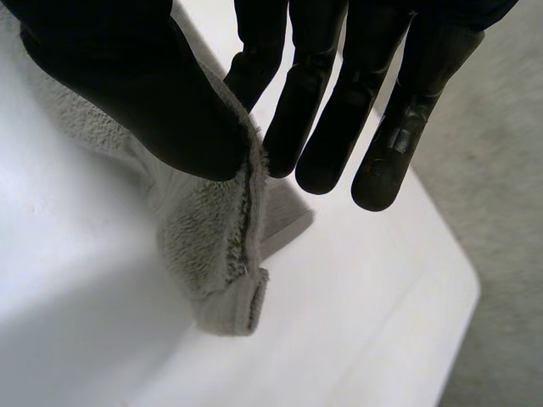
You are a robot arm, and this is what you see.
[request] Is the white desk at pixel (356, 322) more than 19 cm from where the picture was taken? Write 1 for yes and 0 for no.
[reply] 1
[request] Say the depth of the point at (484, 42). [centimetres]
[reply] The camera is 55.9 cm from the point at (484, 42).
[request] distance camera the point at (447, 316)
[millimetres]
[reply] About 558 mm.
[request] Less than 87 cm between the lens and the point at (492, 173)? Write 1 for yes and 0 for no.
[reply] 1
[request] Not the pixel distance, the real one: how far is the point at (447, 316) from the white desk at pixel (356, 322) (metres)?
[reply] Estimated: 0.214 m.
